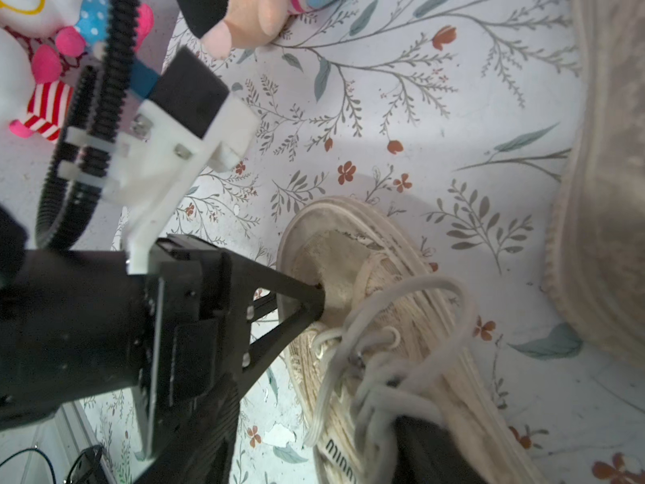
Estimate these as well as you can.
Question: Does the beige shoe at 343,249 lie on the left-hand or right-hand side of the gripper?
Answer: right

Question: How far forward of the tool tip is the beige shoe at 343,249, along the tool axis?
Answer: approximately 3.0 in

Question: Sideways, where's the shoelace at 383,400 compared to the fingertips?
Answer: right 0.9 in

